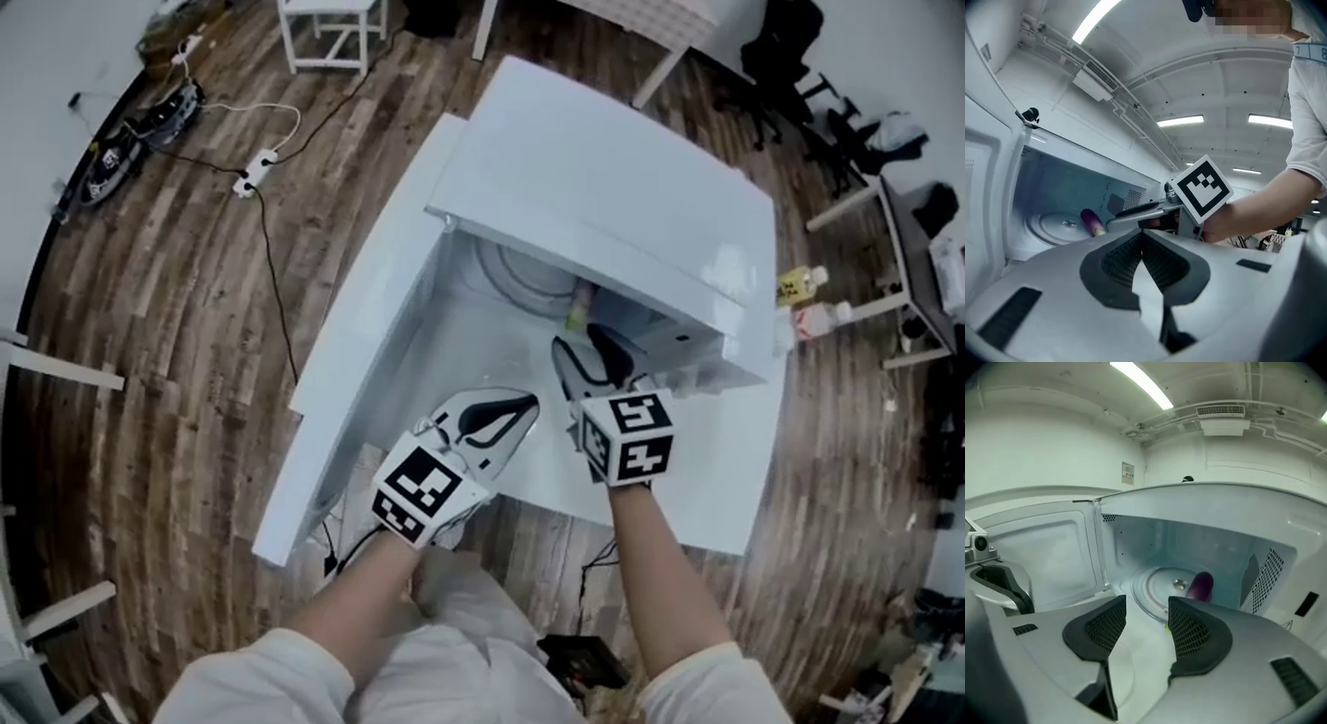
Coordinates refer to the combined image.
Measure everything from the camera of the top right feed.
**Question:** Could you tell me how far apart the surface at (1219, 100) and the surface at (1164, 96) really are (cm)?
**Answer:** 146 cm

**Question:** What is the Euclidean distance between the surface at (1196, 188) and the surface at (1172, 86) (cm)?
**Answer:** 313 cm

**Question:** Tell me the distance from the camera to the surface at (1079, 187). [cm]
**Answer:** 39 cm

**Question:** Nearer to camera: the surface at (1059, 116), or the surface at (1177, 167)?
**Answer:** The surface at (1059, 116)

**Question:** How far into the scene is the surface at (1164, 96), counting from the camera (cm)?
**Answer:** 249 cm

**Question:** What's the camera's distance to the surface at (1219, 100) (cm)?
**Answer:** 198 cm

